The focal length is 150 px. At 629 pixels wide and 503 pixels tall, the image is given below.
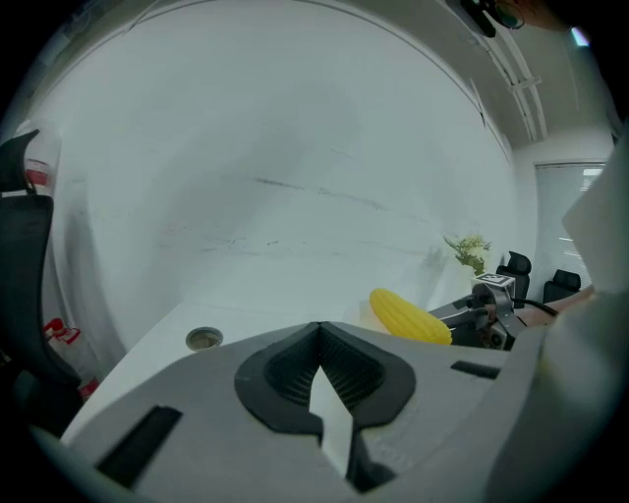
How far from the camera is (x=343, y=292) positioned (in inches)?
15.32

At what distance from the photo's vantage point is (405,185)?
38.6 centimetres

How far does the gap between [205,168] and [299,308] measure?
404 millimetres

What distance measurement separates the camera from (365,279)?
40.0cm

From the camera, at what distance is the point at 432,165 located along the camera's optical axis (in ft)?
1.329

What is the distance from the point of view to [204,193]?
0.269m

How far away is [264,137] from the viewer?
27.9cm

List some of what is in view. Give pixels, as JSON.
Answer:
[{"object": "corn", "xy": [408, 315]}]

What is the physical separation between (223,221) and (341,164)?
1.005ft

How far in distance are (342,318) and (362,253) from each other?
0.194 metres

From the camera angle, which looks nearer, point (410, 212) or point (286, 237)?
point (286, 237)

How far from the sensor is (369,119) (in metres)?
0.327

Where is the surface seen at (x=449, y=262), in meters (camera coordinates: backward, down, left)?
(-0.503, 0.050, -0.566)

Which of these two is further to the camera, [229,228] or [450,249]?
[450,249]

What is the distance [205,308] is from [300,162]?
412mm

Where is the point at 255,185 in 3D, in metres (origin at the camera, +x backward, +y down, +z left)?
(-0.295, -0.144, 0.133)

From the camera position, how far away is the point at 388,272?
0.418m
